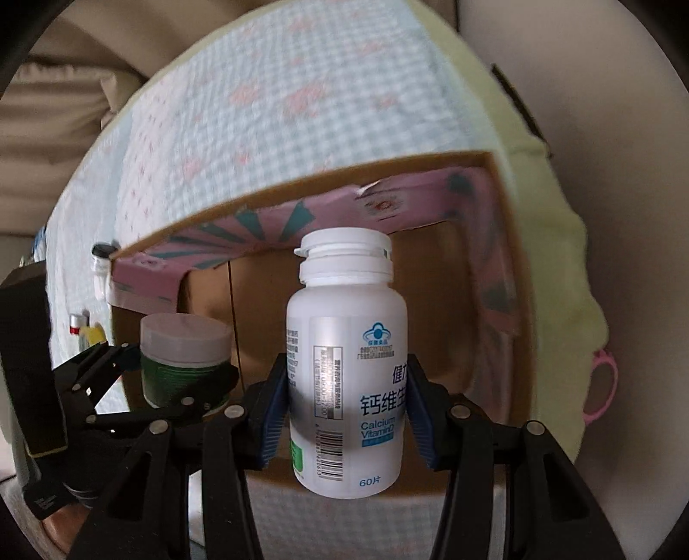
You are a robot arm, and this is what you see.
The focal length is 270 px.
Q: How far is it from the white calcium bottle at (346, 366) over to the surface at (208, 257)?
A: 181 mm
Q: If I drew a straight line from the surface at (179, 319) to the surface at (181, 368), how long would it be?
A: 51 mm
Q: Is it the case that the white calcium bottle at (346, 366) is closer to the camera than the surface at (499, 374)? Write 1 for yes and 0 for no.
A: 1
